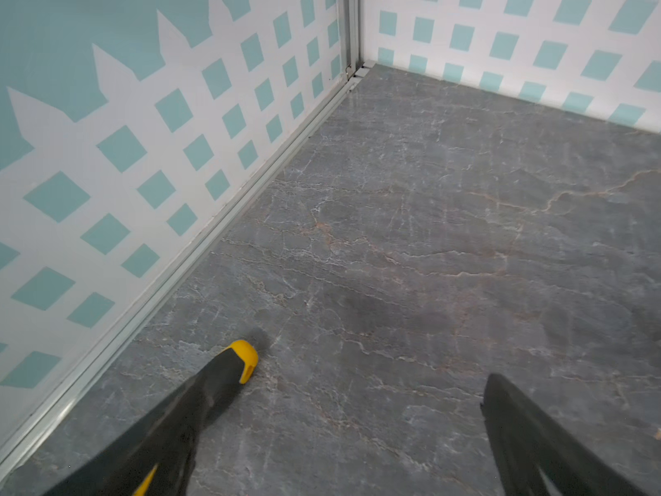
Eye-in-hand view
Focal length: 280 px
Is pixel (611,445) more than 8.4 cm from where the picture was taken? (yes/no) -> Yes
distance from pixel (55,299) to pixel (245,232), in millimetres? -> The distance is about 169 mm.
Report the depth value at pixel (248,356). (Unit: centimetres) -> Roughly 21.3 cm from the viewpoint.
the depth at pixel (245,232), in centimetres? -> Looks like 30.1 cm.
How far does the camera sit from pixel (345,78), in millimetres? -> It's about 485 mm away.
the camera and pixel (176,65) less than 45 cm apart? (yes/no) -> Yes
